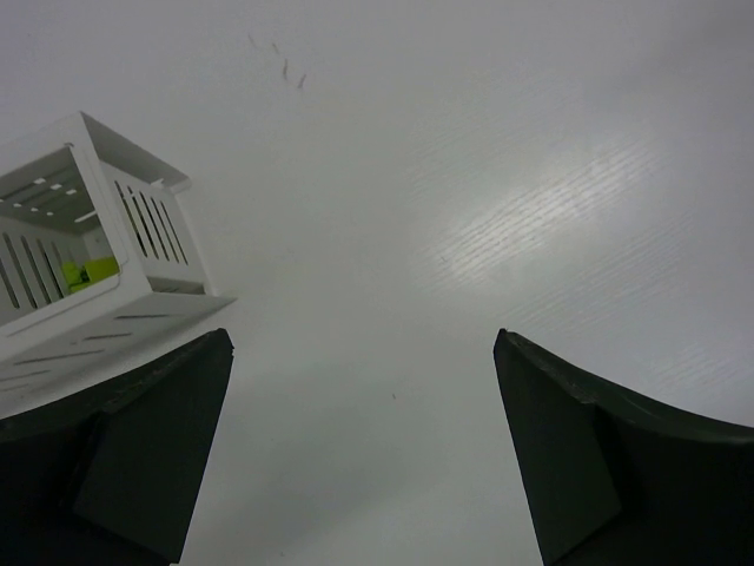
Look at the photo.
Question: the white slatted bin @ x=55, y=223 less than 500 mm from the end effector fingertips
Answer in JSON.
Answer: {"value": true}

